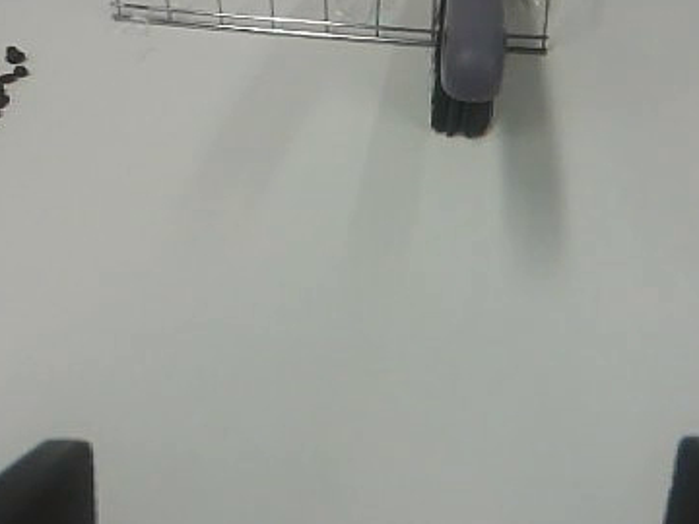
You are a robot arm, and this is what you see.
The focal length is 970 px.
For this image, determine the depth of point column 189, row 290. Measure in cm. 50.0
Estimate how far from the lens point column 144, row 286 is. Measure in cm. 50.3
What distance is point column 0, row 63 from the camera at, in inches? 25.4
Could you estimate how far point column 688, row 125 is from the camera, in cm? 58.3
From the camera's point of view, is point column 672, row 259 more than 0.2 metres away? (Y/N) Y.
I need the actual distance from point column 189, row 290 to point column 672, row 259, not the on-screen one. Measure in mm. 252
